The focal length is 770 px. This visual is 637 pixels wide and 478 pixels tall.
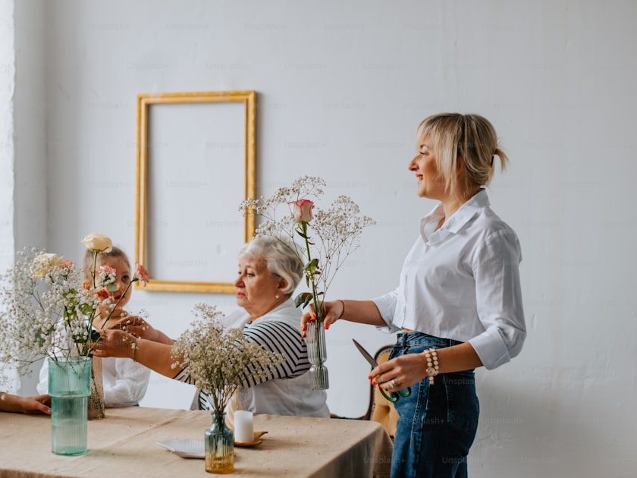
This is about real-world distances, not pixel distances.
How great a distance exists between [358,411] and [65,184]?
2.01 m

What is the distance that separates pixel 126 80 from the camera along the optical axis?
4.08 m

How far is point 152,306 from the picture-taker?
4.03m

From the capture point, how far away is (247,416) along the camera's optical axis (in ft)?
7.01

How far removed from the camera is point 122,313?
2771mm

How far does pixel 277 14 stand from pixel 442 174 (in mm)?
1881

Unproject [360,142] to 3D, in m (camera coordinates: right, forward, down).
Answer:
(0.20, 3.69, -0.47)

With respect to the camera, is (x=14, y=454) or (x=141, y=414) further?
(x=141, y=414)

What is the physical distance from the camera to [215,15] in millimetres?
3923

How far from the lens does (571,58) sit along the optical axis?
3398 mm

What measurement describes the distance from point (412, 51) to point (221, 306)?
1.58 meters

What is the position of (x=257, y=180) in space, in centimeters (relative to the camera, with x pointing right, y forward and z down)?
(-31, 385, -29)

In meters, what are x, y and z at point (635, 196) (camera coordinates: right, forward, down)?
(1.38, 3.33, -0.19)

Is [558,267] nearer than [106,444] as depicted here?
No

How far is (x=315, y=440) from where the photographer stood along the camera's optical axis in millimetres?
2226

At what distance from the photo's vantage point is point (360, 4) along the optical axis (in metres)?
3.69

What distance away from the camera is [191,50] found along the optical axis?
13.0ft

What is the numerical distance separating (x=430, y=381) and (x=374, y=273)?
63.4 inches

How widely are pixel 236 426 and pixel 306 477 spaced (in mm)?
337

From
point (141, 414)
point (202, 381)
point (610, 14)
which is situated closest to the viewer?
point (202, 381)

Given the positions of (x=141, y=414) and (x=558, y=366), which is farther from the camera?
(x=558, y=366)

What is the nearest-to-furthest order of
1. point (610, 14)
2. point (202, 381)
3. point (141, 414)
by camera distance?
point (202, 381)
point (141, 414)
point (610, 14)

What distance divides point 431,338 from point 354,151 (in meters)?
1.67
